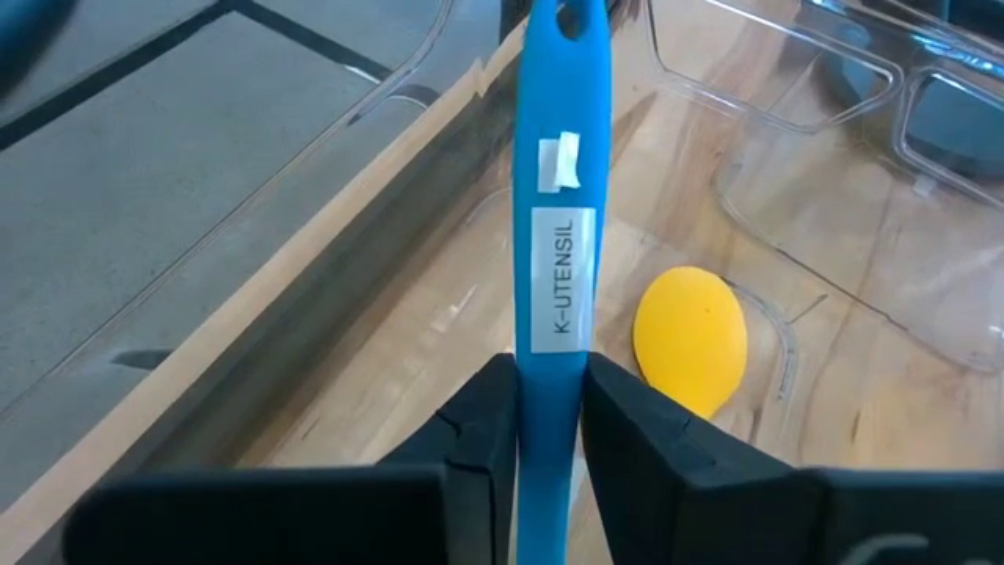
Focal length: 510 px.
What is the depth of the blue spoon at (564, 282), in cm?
8.9
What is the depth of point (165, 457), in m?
0.147
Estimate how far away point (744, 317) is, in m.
0.205
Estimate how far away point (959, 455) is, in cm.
18.5
